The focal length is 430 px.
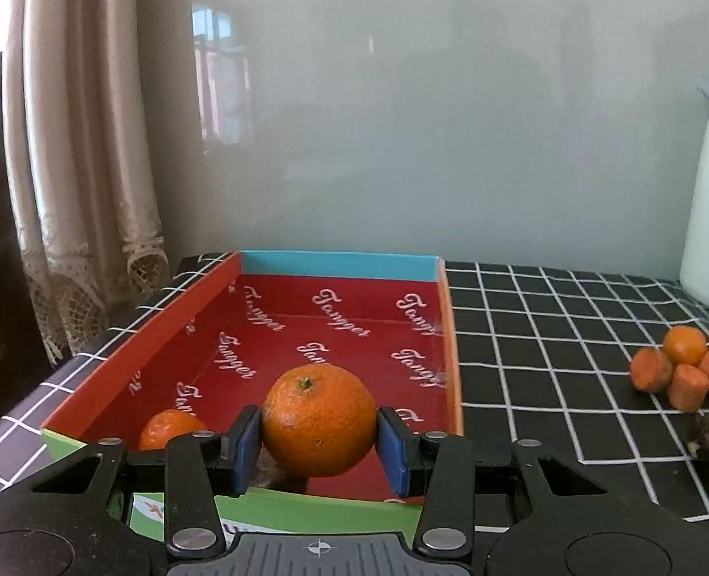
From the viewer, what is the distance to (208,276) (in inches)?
11.21

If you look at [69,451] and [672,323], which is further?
[672,323]

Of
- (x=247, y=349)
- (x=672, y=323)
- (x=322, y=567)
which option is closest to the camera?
(x=322, y=567)

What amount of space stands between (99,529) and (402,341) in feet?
0.871

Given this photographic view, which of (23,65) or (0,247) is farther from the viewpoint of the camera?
(0,247)

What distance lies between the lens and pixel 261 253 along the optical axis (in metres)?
0.334

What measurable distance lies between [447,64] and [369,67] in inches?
3.50

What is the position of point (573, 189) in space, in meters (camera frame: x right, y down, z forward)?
(0.257, -0.117, 0.443)

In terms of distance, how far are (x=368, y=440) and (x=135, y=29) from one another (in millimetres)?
564

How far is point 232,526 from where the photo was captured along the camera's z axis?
122 millimetres

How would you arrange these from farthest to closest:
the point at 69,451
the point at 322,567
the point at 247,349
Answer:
the point at 247,349 → the point at 69,451 → the point at 322,567

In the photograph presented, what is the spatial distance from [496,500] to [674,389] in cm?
16.4

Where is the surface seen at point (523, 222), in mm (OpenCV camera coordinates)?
(198, -78, 468)

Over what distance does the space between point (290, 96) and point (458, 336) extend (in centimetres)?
34.5

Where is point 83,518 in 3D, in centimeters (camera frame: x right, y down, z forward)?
(-4.6, 3.9, 5.4)

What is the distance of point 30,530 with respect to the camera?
0.047 m

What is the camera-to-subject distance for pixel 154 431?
16.4 cm

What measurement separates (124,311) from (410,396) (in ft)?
1.516

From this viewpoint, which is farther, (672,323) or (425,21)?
(425,21)

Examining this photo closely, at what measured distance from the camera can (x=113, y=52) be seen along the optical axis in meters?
0.415

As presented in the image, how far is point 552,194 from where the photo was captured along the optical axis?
0.450 metres

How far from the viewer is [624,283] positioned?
0.420 m

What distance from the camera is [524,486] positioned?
0.248 feet
